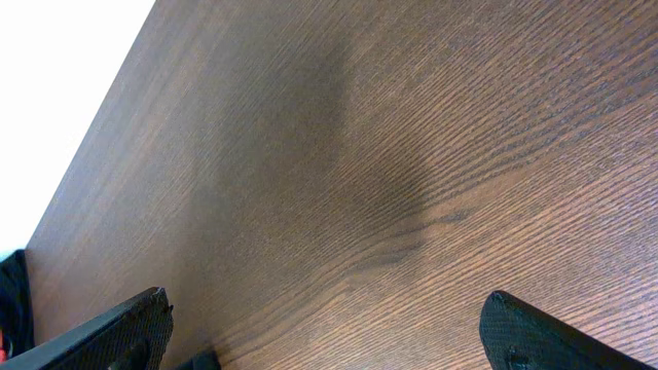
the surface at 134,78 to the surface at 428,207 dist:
16.7 in
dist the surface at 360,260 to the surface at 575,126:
5.9 in
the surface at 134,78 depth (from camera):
17.4 in
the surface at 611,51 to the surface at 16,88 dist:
23.6 in
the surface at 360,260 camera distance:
9.4 in
